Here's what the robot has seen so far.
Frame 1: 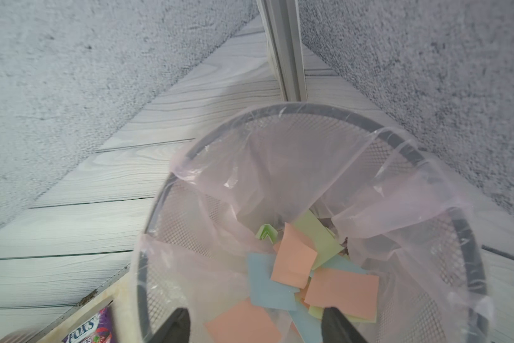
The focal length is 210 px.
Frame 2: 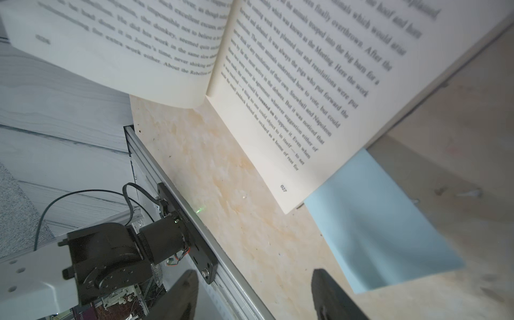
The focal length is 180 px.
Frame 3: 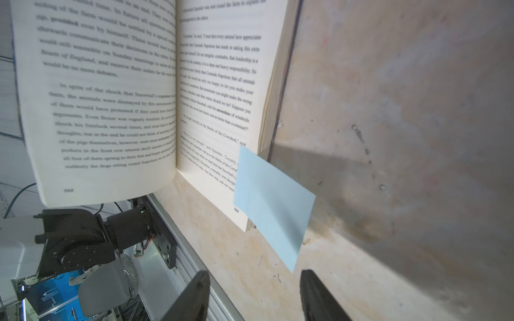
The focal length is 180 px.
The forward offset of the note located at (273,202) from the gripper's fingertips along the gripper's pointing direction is 3.2cm.
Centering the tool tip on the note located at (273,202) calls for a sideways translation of 1.1cm to the right.
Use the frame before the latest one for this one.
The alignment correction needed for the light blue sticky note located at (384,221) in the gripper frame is 6.5cm to the right and 2.4cm up.
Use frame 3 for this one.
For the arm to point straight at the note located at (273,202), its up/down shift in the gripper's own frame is 1.7cm up.
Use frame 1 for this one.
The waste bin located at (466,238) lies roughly 12.6cm from the fingertips.
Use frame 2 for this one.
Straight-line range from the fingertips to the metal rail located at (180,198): 26.7cm.
